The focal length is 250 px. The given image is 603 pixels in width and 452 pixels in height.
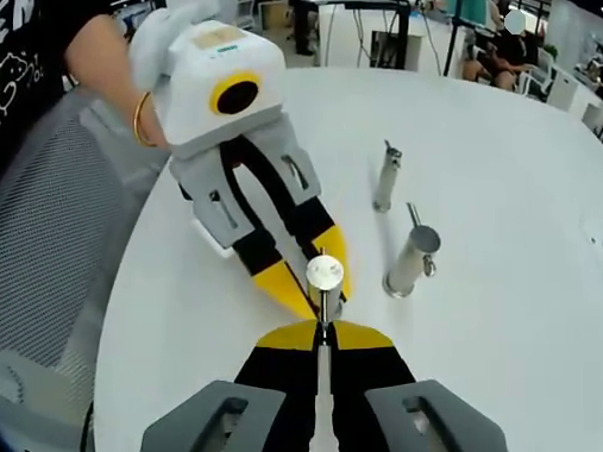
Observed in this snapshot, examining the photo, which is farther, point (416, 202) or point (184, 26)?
point (416, 202)

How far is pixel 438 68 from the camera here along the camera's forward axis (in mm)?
1489

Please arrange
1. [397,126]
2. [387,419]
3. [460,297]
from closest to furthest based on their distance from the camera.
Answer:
[387,419] → [460,297] → [397,126]

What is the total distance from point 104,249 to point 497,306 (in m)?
0.41

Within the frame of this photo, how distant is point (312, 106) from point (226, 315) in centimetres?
31.2

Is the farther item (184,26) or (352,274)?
(352,274)

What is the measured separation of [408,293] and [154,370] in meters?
0.20

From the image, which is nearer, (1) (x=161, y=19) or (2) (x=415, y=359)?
(1) (x=161, y=19)

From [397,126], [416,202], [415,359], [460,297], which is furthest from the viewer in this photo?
[397,126]

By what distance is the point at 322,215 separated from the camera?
15.5cm

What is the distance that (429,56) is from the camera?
1448 mm

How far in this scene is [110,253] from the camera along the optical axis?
247 mm

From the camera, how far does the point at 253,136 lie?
151 mm

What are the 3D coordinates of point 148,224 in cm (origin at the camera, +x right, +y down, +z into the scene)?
(-16.2, 0.1, 23.2)

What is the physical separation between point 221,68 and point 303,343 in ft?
0.38

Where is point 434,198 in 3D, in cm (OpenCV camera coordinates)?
(13.5, -2.7, 23.0)

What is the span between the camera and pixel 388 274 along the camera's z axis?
0.591 feet

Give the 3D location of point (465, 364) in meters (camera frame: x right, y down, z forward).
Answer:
(0.117, 0.104, 0.135)

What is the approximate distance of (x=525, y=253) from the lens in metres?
0.18

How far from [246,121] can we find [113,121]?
24.4 cm

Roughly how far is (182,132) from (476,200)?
0.27 metres

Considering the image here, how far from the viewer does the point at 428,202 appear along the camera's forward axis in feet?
0.74

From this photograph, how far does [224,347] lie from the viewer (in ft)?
0.53
